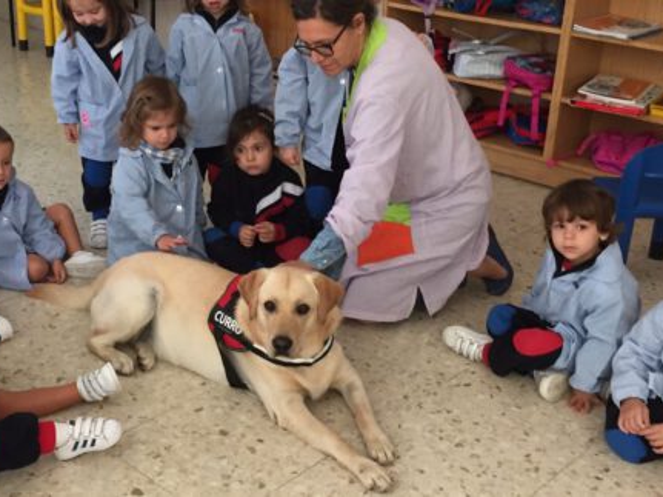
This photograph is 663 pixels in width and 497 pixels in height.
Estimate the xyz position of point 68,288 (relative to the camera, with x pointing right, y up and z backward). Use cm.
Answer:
(-83, -13, -310)

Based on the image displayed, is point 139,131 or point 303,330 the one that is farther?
point 139,131

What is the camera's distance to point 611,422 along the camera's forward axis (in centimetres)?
253

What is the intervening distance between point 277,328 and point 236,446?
0.32m

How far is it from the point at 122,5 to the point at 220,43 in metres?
0.39

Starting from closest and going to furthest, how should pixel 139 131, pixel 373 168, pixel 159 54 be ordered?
1. pixel 373 168
2. pixel 139 131
3. pixel 159 54

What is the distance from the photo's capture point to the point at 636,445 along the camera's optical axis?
96.5 inches

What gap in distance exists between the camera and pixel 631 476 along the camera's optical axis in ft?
8.03

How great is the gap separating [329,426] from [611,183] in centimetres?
167

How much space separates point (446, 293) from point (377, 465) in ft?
3.06

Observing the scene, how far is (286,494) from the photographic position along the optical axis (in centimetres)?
229

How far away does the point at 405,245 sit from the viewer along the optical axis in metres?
3.10

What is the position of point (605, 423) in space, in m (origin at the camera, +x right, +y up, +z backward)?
(0.70, -0.45, -2.63)

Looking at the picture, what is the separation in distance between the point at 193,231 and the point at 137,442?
110cm

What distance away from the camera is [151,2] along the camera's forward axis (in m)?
6.86

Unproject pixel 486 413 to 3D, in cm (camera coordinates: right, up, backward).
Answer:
(41, -43, -268)

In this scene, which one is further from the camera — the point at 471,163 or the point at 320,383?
the point at 471,163

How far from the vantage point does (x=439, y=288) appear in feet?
10.4

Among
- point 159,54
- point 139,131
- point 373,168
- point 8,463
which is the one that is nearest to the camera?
point 8,463

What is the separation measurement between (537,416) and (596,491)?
0.33 meters

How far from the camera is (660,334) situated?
2.52m

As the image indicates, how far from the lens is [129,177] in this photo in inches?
128

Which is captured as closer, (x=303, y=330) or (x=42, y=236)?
(x=303, y=330)
